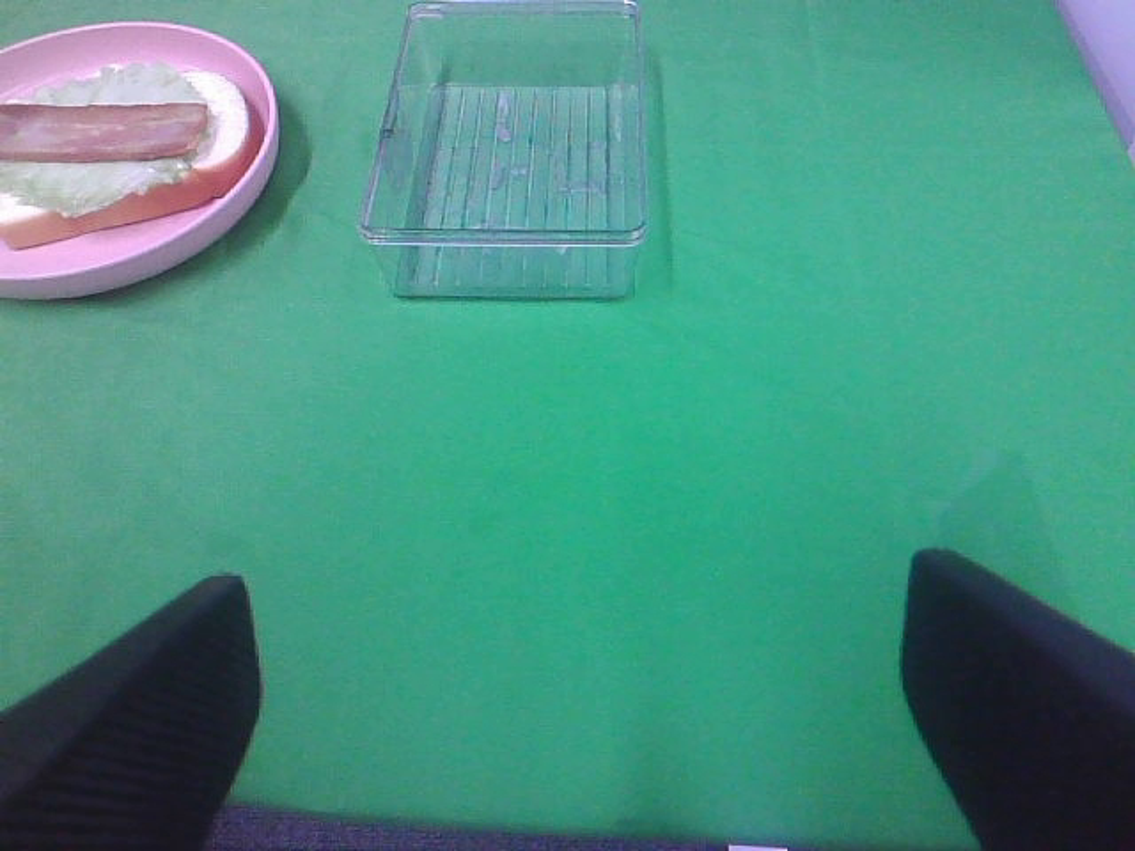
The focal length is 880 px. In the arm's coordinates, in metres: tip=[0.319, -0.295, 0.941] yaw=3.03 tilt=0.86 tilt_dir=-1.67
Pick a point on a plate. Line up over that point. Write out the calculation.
Plate: pixel (100, 261)
Spot straight below the gripper: (564, 783)
Gap right in the image: about -0.218 m
Gap up in the image: about 0.230 m
Image right, in the arm's axes = (cos(yaw), sin(yaw)) = (cos(3.03), sin(3.03)) = (-0.994, 0.111)
Image up, in the arm's axes = (-sin(yaw), cos(yaw)) = (-0.111, -0.994)
Move = gap right * image right + gap up * image up = -0.218 * (-0.994, 0.111) + 0.230 * (-0.111, -0.994) = (0.191, -0.253) m
Goal = tip + move = (0.319, -0.295) + (0.191, -0.253) = (0.510, -0.548) m
Length of the move = sqrt(0.191^2 + (-0.253)^2) = 0.317 m
Lined up before the move (within 0.02 m)? 0.317 >= 0.02, so no
